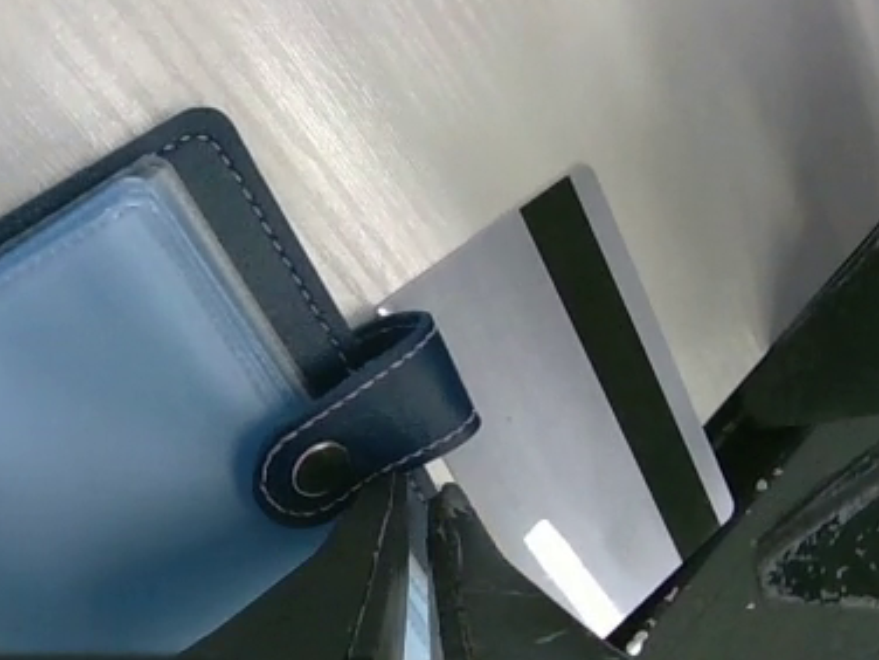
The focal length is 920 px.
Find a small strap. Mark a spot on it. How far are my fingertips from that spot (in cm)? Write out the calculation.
Where the fingertips would meet: pixel (410, 508), depth ≈ 14.9 cm
Small strap: pixel (400, 410), depth ≈ 14.0 cm
Ahead = object depth − fingertip depth = 14.0 − 14.9 = -0.9 cm
Right of the fingertips ≈ -0.2 cm
Down from the fingertips ≈ -1.6 cm
Total distance = √(ahead² + right² + down²) = √((-0.9)² + (-0.2)² + (-1.6)²) = 1.8 cm
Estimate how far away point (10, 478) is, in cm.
11.9
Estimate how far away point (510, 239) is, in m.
0.165
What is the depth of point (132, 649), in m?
0.132
